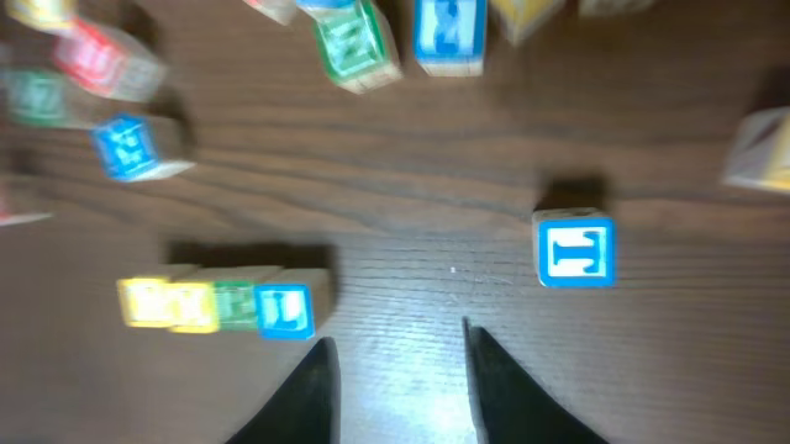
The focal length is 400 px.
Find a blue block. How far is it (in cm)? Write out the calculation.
Location: (284, 301)
Edges: (285, 284), (285, 338)
Apparent span = 338 − 284 = 54 px
True span ≈ 3.0 cm
Distance from the camera = focal length × true span / apparent span = 400 × 3.0 / 54 = 22.2 cm
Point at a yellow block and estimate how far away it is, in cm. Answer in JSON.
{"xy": [195, 318], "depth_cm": 22.9}
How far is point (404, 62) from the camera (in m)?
0.207
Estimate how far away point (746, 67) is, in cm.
17.3
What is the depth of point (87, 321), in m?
0.293
